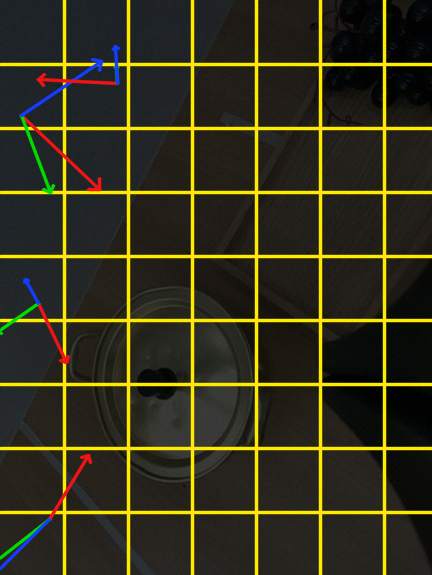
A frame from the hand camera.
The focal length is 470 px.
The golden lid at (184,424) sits 385 millimeters from the camera.
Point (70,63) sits 410 millimeters from the camera.
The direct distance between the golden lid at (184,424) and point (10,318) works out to 239 millimeters.
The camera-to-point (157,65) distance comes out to 480 millimeters.
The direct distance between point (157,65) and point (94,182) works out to 132 millimeters.
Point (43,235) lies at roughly 478 millimeters from the camera.
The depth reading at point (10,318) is 497 millimeters.
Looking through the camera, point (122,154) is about 503 millimeters away.
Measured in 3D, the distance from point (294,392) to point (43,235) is 293 millimeters.
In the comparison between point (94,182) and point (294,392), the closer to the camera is point (294,392).
